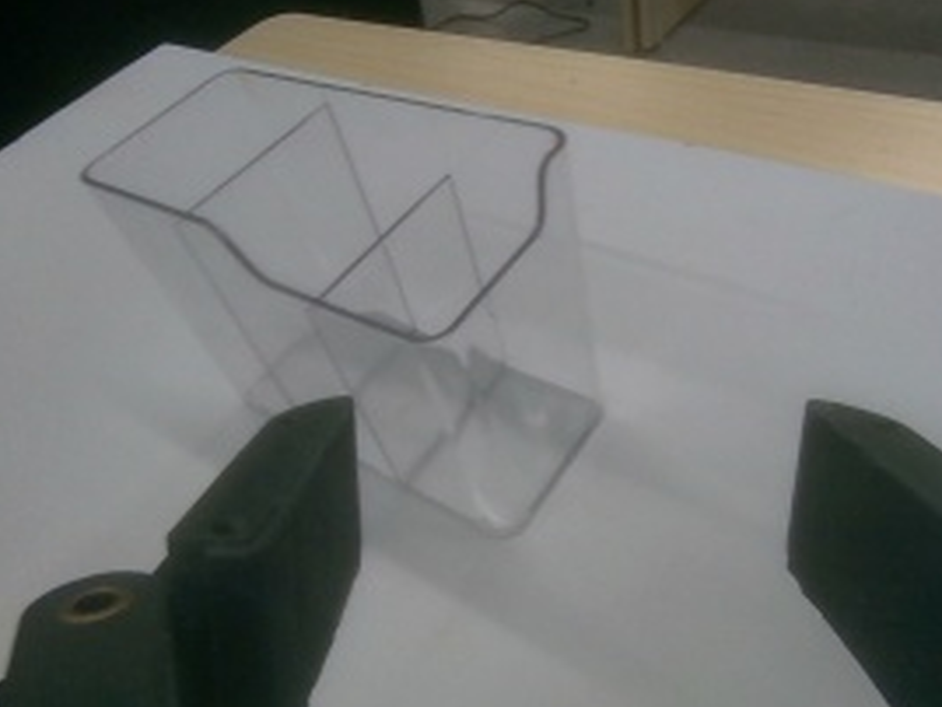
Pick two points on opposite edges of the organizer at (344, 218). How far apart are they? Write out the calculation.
Physical size: about 15.1 cm
Opposite edges: (140, 127), (594, 368)
Size in the image = sqrt((594 - 140)^2 + (368 - 127)^2) = 514 px
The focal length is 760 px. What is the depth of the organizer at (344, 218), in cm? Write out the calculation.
Depth = focal length * physical size / size in the image = 760 * 15.1 / 514 = 22.3 cm
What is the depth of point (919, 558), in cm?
7.5
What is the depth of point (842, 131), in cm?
36.1
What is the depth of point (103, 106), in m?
0.48
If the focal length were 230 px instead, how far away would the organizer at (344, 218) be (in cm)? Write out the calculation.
Depth = focal length * physical size / size in the image = 230 * 15.1 / 514 = 6.8 cm
